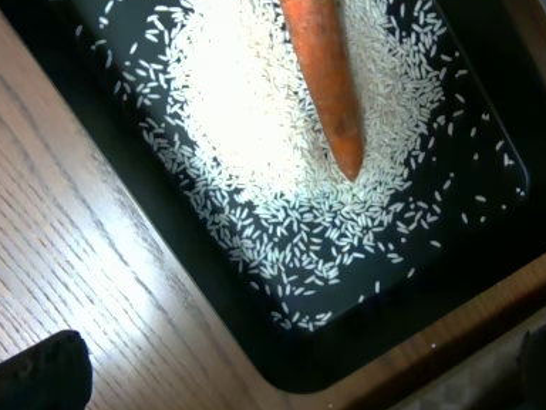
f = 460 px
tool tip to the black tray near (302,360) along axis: 0.11 m.
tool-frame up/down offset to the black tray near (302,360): Down: 0.12 m.
